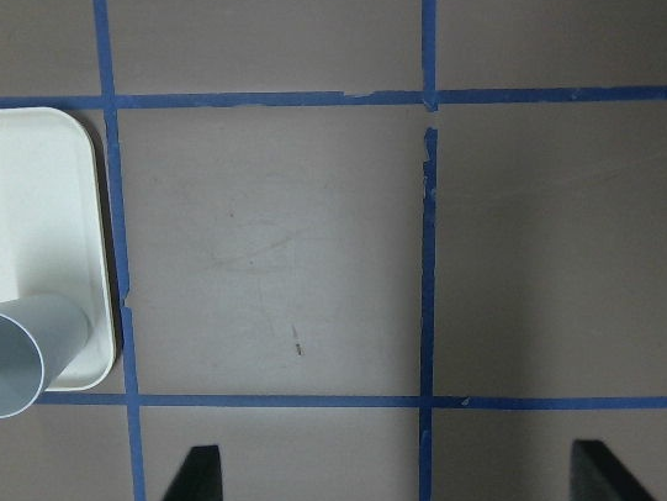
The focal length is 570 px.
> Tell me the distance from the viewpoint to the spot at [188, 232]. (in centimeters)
Around 44.8 cm
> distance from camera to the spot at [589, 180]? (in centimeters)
Around 42.0 cm
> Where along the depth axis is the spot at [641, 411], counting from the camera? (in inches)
Around 17.7 in
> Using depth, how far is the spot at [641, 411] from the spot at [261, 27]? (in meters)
Around 0.417 m
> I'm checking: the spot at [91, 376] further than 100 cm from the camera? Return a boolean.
False
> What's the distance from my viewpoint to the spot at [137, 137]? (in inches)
Around 17.2 in
